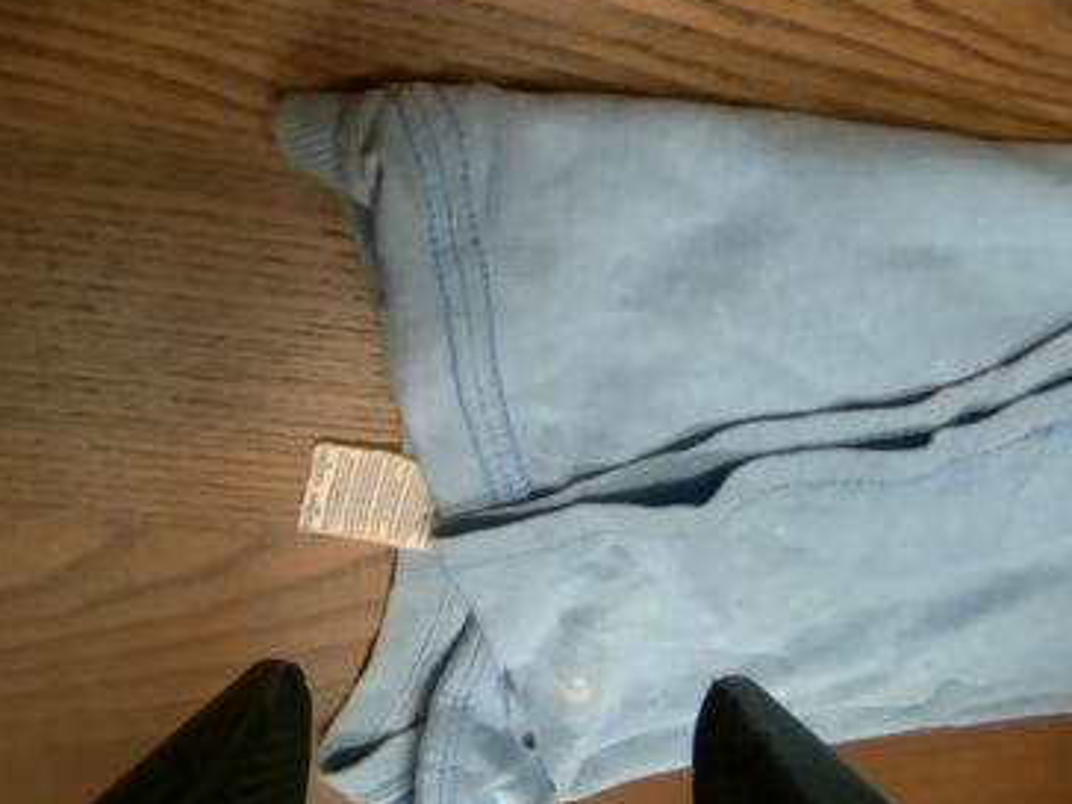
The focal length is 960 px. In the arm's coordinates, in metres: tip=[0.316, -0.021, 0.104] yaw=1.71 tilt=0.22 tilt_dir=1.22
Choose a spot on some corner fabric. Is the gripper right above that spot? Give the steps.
Corner fabric: at (923, 425)
Spot straight below the gripper: (402, 263)
Error right in the picture ≈ 0.117 m
Error up in the picture ≈ -0.048 m
Picture right, in the arm's axes = (cos(yaw), sin(yaw)) = (cos(1.71), sin(1.71)) = (-0.139, 0.990)
Picture up, in the arm's axes = (-sin(yaw), cos(yaw)) = (-0.990, -0.139)
Move = error right * picture right + error up * picture up = 0.117 * (-0.139, 0.990) + (-0.048) * (-0.990, -0.139) = (0.031, 0.123) m
Target = tip + move = (0.316, -0.021) + (0.031, 0.123) = (0.347, 0.102) m
Distance to move = sqrt(0.031^2 + 0.123^2) = 0.127 m
Lined up (within 0.02 m)? 0.127 >= 0.02, so no
